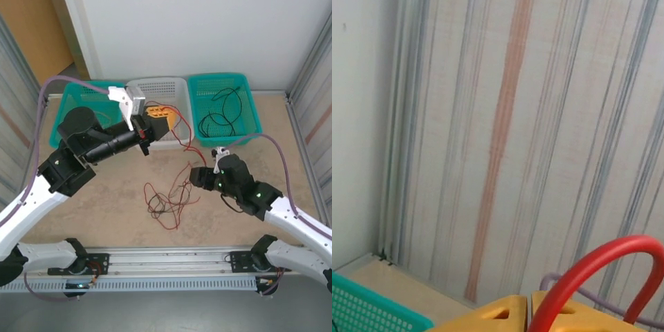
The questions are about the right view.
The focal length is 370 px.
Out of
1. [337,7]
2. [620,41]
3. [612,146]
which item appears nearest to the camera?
[620,41]

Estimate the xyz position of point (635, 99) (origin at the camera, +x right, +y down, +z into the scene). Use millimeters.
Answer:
(243, -117, 637)

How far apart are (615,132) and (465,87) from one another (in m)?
0.328

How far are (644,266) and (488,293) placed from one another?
1.227 feet

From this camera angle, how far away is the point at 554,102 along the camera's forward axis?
70.6 cm

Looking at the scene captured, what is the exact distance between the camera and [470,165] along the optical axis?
82.6cm

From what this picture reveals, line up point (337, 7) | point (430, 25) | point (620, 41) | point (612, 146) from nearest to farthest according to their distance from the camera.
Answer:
point (620, 41), point (612, 146), point (337, 7), point (430, 25)

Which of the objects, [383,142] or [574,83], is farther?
[383,142]

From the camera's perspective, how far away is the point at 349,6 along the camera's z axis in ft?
2.426

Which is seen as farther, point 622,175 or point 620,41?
point 622,175

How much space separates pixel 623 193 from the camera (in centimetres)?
67.9

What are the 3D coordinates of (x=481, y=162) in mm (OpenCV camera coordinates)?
(-35, -7, 810)

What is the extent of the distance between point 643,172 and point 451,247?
48.7cm

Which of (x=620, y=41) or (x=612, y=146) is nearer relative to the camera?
(x=620, y=41)

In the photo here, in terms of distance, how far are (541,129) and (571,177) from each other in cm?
11.3

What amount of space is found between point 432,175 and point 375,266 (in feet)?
0.857

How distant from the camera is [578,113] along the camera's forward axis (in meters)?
0.690

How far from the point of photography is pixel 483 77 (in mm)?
766

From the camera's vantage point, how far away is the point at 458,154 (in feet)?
2.733

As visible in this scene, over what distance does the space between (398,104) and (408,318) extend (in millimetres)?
463

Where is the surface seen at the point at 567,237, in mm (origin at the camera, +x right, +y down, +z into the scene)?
(144, 147, 751)

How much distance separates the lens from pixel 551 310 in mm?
66

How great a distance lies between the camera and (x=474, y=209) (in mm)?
842
